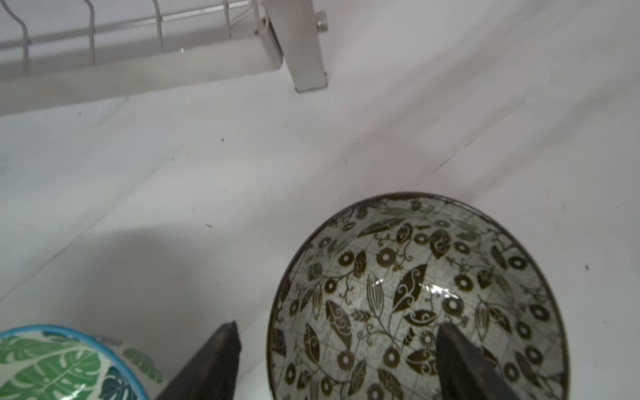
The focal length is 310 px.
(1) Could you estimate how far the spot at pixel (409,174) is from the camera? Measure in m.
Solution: 0.184
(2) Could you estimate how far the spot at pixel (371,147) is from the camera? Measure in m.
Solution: 0.187
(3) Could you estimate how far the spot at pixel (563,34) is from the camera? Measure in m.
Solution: 0.179
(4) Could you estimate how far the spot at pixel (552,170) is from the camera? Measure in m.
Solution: 0.176
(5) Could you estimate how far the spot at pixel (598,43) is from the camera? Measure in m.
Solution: 0.177
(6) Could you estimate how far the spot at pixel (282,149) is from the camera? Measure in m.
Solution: 0.193
